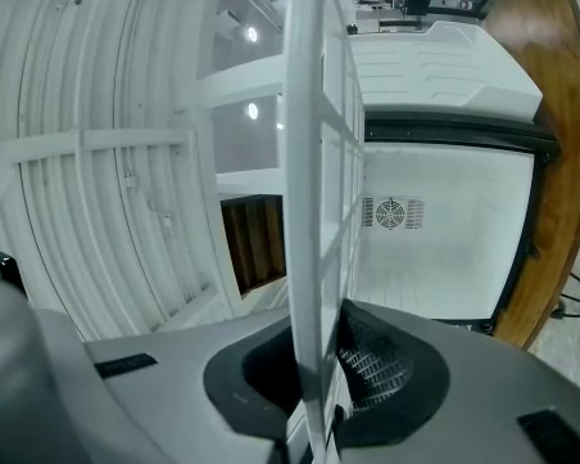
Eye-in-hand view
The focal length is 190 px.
* **foreground pick, pixel (275, 210) vs pixel (180, 207):** pixel (180, 207)
* **direct distance pixel (152, 199)–pixel (175, 172):** 0.34m
* **pixel (152, 199) z distance from camera:** 1.56m
* **measured distance pixel (461, 127) to pixel (168, 149):** 2.06m
* **viewer distance to pixel (424, 190):** 0.43m
* **pixel (461, 127) depth estimate:** 0.18m
